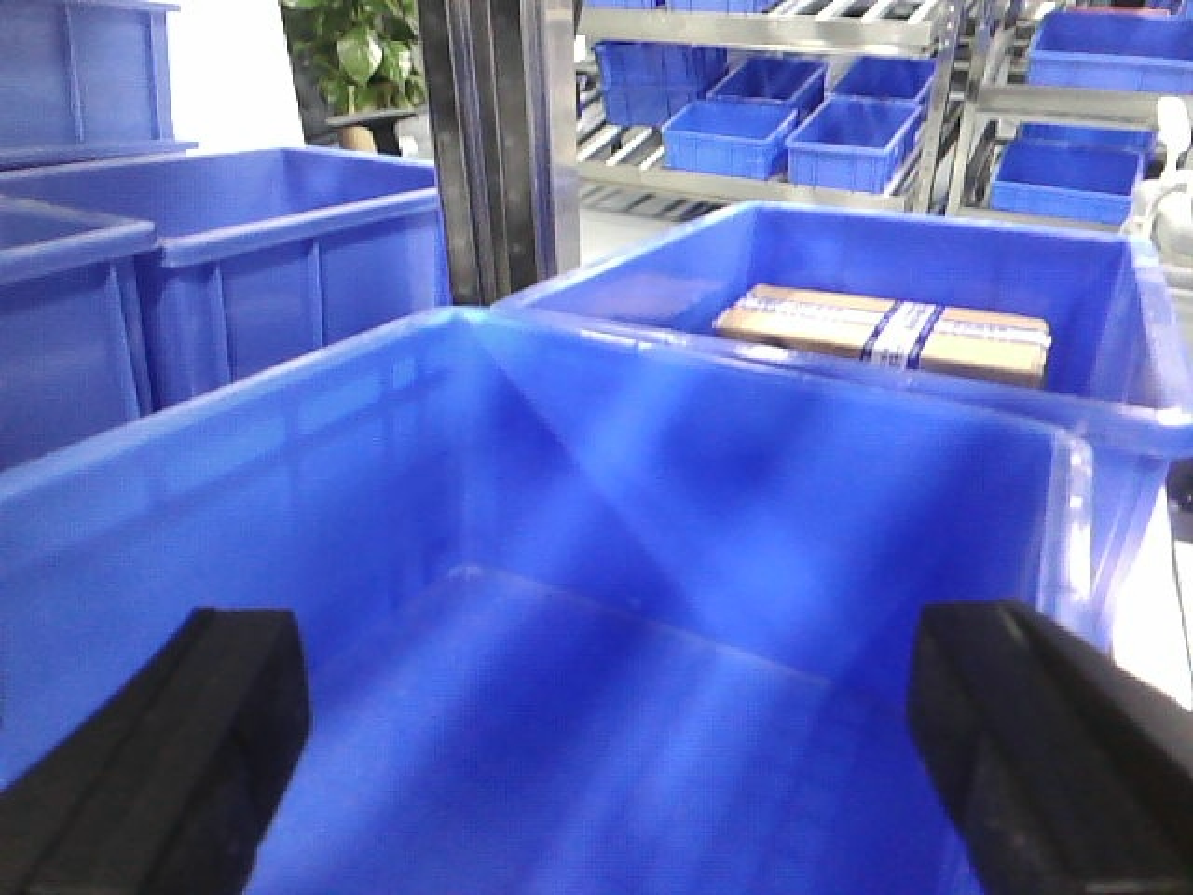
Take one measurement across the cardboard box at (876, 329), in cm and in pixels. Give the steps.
Physical size ≈ 26.3 cm
Edges: (730, 309), (1047, 354)
Size in pixels = √((1047 - 730)² + (354 - 309)²) = 320 px
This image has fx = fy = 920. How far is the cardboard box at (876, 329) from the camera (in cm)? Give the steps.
Depth = focal length × physical size / size in pixels = 920 × 26.3 / 320 = 75.6 cm
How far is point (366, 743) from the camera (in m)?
0.43
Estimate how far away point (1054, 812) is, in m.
0.08
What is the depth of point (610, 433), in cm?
49.0
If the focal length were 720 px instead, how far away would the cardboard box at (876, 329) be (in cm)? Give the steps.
Depth = focal length × physical size / size in pixels = 720 × 26.3 / 320 = 59.2 cm
